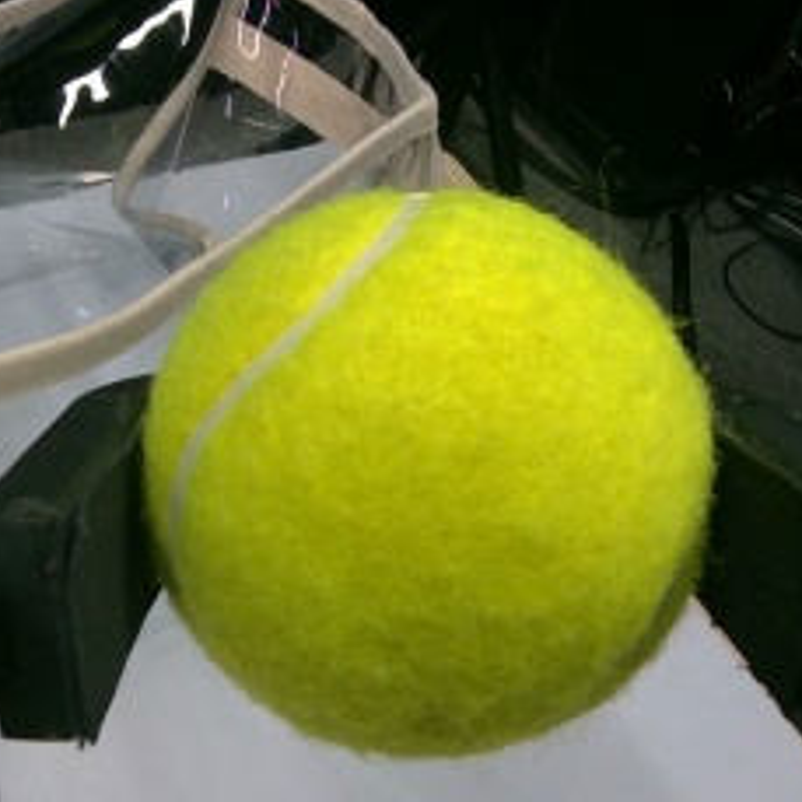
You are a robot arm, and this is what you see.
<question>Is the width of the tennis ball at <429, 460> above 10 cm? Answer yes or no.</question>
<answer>No.</answer>
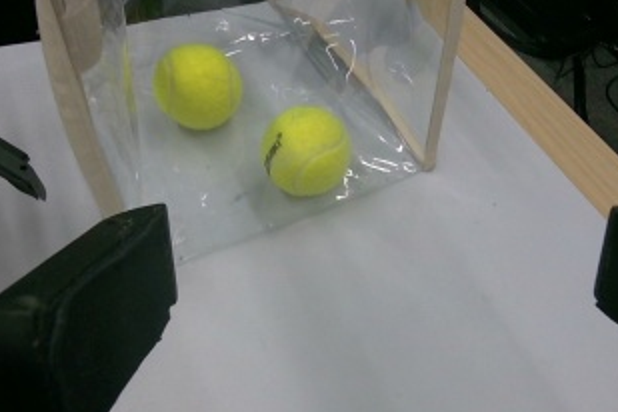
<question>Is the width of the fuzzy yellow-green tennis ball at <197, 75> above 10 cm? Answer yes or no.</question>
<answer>No.</answer>
